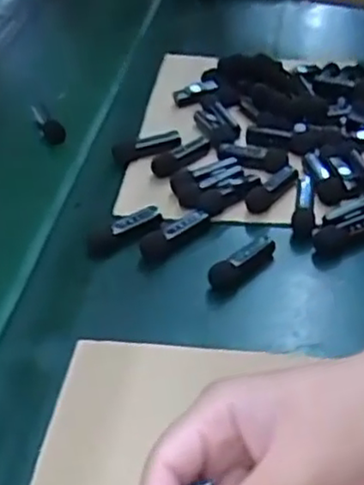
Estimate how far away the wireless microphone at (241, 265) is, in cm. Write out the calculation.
Edges: (209, 287), (275, 245)
Actual span parallel to the image plane ≈ 5.9 cm
Span in pixels = sqrt((275 - 209)^2 + (287 - 245)^2) = 78 px
Focal length ≈ 660 px
Distance = focal length * actual span / span in pixels = 660 * 5.9 / 78 = 49.9 cm
